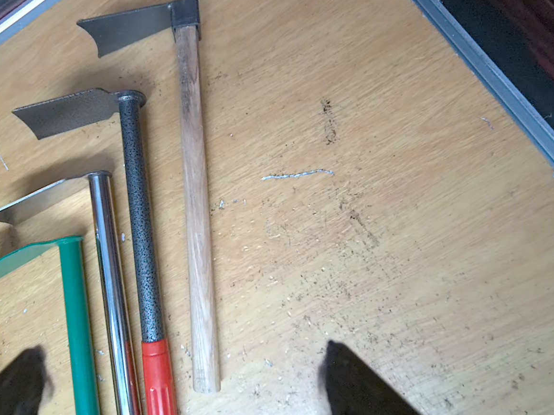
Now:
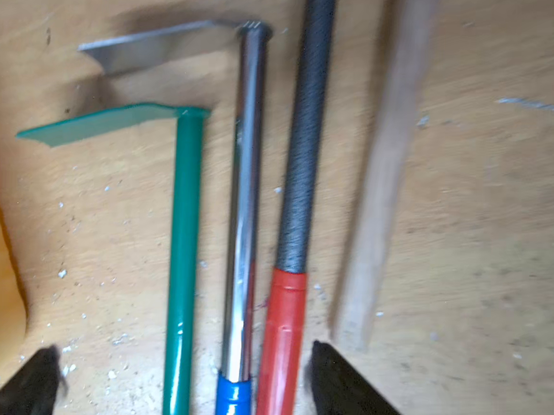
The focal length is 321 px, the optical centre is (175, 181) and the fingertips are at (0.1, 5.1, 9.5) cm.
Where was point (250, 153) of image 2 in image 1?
[109, 260]
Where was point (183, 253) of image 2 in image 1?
[78, 349]
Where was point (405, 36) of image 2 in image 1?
[185, 155]
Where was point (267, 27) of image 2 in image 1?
[105, 171]
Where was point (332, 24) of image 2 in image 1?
[143, 158]
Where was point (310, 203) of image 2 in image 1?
[155, 285]
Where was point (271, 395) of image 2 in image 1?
out of view
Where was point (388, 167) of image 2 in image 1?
[196, 246]
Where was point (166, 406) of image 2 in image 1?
out of view
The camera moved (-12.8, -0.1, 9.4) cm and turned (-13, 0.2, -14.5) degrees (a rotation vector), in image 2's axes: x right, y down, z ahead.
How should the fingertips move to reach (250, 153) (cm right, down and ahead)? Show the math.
Same point in image 1: (109, 260)
Lens distortion: small
Corrected for the turn = (109, 260) rotated by (13, -0.2, 14.5) degrees = (101, 168)
Shift in x = 101 − 250 = -149 px
Pixels from centre = 101 − 175 = -74 px
Depth = (focal length × move right − pixels from centre × move ahead) / shift = (321 × (-12.8) − (-74) × 9.4) / (-149) = (-4108.8 − (-695.6)) / (-149) = -3413.2 / (-149) = 22.9 cm
Right of the camera = (x − centre x) × depth / focal length = (250 − 175) × 22.9 / 321 = 5.4 cm
Down from the camera = (y − centre y) × depth / focal length = (153 − 181) × 22.9 / 321 = -2.0 cm
Offset = (right, down, depth) − fingertips = (5.4, -2.0, 22.9) − (0.1, 5.1, 9.5) = (5.3, -7.1, 13.4) cm
Between the fingers? no
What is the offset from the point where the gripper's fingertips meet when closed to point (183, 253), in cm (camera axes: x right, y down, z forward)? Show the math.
Same point in image 1: (78, 349)
Lens distortion: small
Corrected for the turn = (78, 349) rotated by (13, -0.2, 14.5) degrees = (57, 239)
Shift in x = 57 − 183 = -126 px
Pixels from centre = 57 − 175 = -118 px
Depth = (focal length × move right − pixels from centre × move ahead) / shift = (321 × (-12.8) − (-118) × 9.4) / (-126) = (-4108.8 − (-1109.2)) / (-126) = -2999.6 / (-126) = 23.8 cm
Right of the camera ≈ 0.6 cm
Down from the camera ≈ 5.0 cm
Offset = (right, down, depth) − fingertips = (0.6, 5.0, 23.8) − (0.1, 5.1, 9.5) = (0.5, -0.1, 14.3) cm
Between the fingers? no
